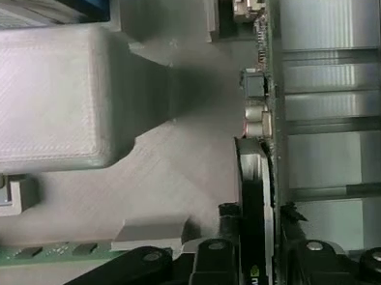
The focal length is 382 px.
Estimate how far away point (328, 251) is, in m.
0.100
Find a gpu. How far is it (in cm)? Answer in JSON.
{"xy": [254, 173], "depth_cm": 13.9}
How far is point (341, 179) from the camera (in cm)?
22.5
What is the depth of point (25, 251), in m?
0.202
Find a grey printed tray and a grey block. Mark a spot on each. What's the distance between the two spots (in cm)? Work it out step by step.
Grey printed tray: at (176, 155), depth ≈ 21.5 cm
Grey block: at (50, 97), depth ≈ 7.3 cm
Gap across the image ≈ 3.2 cm
Depth gap = 21.5 − 7.3 = 14.2 cm
Straight-line distance = √(gap across the image² + depth gap²) = √(3.2² + 14.2²) = 14.6 cm
